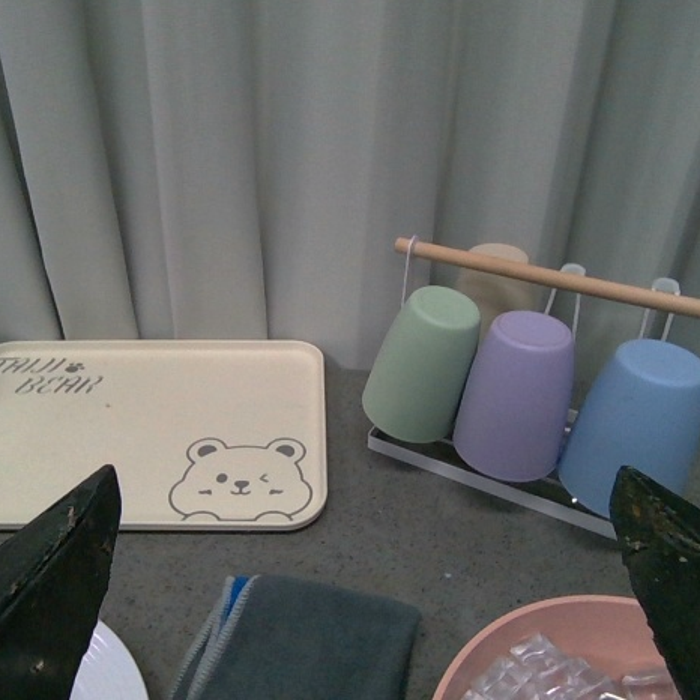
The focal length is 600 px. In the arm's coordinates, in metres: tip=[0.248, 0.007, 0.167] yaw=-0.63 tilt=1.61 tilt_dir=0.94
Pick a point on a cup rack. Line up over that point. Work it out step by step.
Cup rack: pixel (546, 496)
Where the gripper would land: below the image
Error right in the image ≈ 0.175 m
Error up in the image ≈ 0.284 m
Image right, in the arm's axes = (cos(yaw), sin(yaw)) = (cos(-0.63), sin(-0.63)) = (0.808, -0.589)
Image up, in the arm's axes = (-sin(yaw), cos(yaw)) = (0.589, 0.808)
Move = error right * image right + error up * image up = 0.175 * (0.808, -0.589) + 0.284 * (0.589, 0.808) = (0.309, 0.126) m
New position = tip + move = (0.248, 0.007) + (0.309, 0.126) = (0.557, 0.133) m
Length of the move = sqrt(0.309^2 + 0.126^2) = 0.334 m
Lined up already (within 0.02 m)? 0.334 >= 0.02, so no
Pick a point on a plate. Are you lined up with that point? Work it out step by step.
Plate: pixel (108, 673)
Where the gripper would land: below the image
Error right in the image ≈ -0.126 m
Error up in the image ≈ 0.134 m
Image right, in the arm's axes = (cos(yaw), sin(yaw)) = (cos(-0.63), sin(-0.63)) = (0.808, -0.589)
Image up, in the arm's axes = (-sin(yaw), cos(yaw)) = (0.589, 0.808)
Move = error right * image right + error up * image up = -0.126 * (0.808, -0.589) + 0.134 * (0.589, 0.808) = (-0.023, 0.182) m
New position = tip + move = (0.248, 0.007) + (-0.023, 0.182) = (0.225, 0.189) m
Length of the move = sqrt((-0.023)^2 + 0.182^2) = 0.183 m
Lined up (within 0.02 m)? 0.183 >= 0.02, so no
